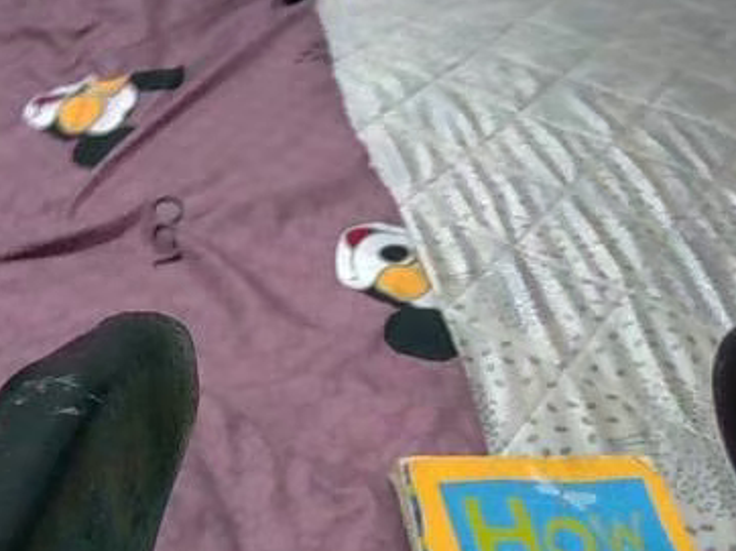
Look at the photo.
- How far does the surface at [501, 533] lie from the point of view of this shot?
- about 417mm
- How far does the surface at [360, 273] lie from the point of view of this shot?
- about 571mm
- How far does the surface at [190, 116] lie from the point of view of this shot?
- about 695mm
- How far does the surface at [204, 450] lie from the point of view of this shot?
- about 414mm
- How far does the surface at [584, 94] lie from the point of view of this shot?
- about 812mm
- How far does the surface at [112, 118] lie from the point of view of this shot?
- about 689mm
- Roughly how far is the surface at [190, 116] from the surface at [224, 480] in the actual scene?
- about 375mm
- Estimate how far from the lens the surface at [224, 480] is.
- about 409mm
